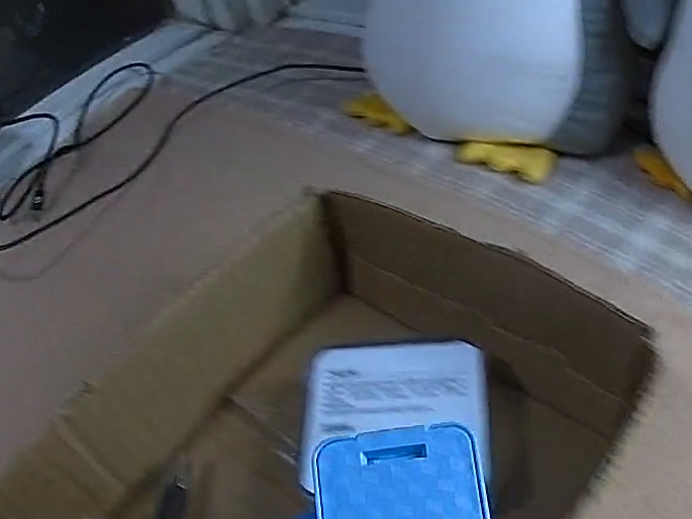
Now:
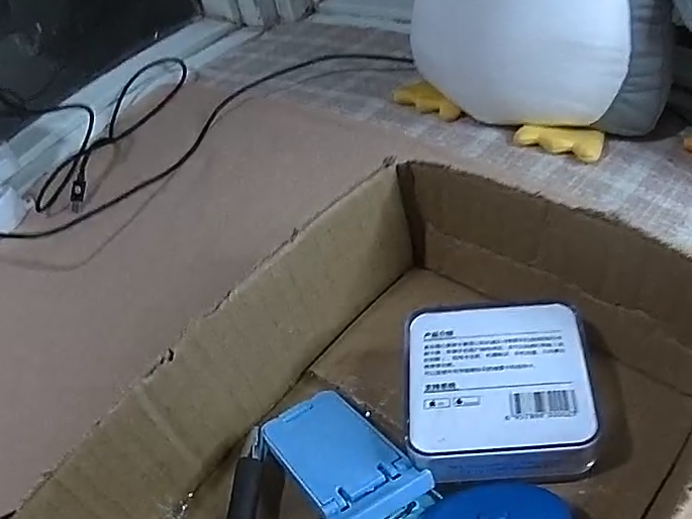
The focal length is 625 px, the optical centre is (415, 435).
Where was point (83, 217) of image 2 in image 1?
[41, 228]
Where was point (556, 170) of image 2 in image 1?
[497, 190]
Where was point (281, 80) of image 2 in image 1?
[242, 88]
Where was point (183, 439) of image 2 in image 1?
[105, 466]
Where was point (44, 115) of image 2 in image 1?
[10, 124]
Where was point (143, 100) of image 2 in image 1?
[111, 105]
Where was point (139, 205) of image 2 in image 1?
[94, 217]
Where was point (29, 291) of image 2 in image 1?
out of view
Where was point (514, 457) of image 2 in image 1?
hidden
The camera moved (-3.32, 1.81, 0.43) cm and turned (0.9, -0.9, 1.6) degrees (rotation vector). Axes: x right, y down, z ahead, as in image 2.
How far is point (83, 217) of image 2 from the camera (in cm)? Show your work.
In image 1: (41, 228)
Lens distortion: too large to triangulate
Depth ≈ 38.4 cm
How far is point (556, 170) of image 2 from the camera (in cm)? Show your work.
In image 1: (497, 190)
Lens distortion: too large to triangulate
Depth ≈ 33.9 cm
